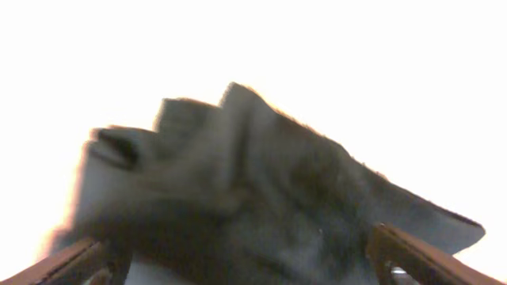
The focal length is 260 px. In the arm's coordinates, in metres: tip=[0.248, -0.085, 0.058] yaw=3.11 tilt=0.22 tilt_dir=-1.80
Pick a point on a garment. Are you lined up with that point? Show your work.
Garment: at (238, 199)
Going straight down, the gripper lands at: (246, 171)
Gap right in the picture ≈ -0.005 m
Gap up in the picture ≈ -0.019 m
Picture right, in the arm's axes = (cos(yaw), sin(yaw)) = (cos(3.11), sin(3.11)) = (-1.000, 0.032)
Picture up, in the arm's axes = (-sin(yaw), cos(yaw)) = (-0.032, -1.000)
Move = gap right × picture right + gap up × picture up = -0.005 × (-1.000, 0.032) + (-0.019) × (-0.032, -1.000) = (0.006, 0.019) m
Goal = tip + move = (0.248, -0.085) + (0.006, 0.019) = (0.254, -0.066) m
Length of the move = √(0.006² + 0.019²) = 0.01992 m
Lined up (within 0.02 m)? 0.01992 < 0.02, so yes
